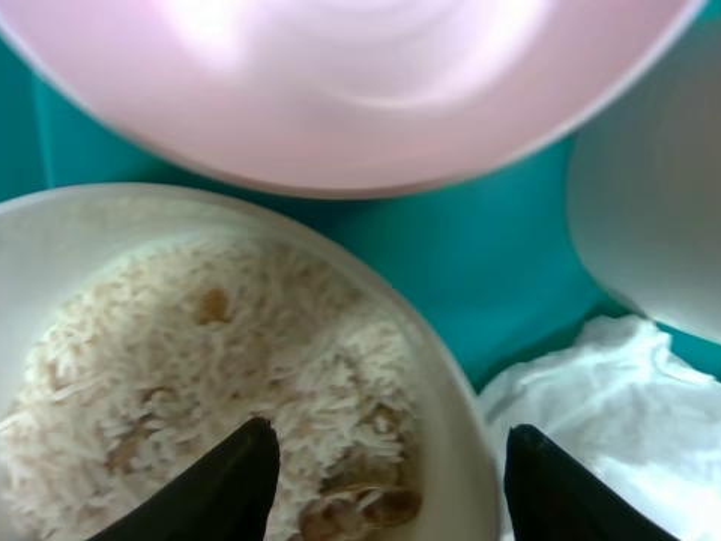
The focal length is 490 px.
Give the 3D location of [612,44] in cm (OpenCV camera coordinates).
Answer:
(4.1, -3.7, 7.7)

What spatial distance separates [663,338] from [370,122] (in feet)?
0.290

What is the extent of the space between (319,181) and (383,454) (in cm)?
7.1

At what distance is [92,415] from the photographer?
11.3cm

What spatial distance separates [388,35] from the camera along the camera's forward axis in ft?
0.367

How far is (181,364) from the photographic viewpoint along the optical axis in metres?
0.114

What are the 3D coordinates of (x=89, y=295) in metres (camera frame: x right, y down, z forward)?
(-0.060, 0.006, 0.113)

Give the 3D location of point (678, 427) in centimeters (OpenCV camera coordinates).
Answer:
(7.0, 3.5, 10.3)

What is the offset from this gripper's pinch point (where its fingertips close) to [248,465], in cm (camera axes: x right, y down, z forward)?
(-2.3, -0.3, -1.6)

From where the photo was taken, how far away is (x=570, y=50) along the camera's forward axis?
8.9cm

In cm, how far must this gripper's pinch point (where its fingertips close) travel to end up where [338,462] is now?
2.5

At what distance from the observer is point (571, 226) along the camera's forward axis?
0.382 feet

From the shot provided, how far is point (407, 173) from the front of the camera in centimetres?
7.6

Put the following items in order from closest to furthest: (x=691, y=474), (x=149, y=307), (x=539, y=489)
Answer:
(x=539, y=489) < (x=691, y=474) < (x=149, y=307)

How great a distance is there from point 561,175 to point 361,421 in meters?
0.077

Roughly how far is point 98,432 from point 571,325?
0.117m

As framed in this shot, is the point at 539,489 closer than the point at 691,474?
Yes

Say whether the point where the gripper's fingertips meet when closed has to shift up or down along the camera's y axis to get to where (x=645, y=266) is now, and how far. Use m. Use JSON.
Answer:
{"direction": "up", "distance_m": 0.035}

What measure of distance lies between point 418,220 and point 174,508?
8.3 cm

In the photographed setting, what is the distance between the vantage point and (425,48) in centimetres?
11.2

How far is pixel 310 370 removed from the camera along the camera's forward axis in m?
0.115

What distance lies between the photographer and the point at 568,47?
9.0cm

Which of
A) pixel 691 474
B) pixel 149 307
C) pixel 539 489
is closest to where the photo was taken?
pixel 539 489

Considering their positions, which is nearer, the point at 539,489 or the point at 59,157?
the point at 539,489

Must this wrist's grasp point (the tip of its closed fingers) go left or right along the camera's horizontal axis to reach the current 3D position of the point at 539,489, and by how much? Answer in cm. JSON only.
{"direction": "right", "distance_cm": 2.2}

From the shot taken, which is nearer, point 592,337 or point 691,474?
point 691,474
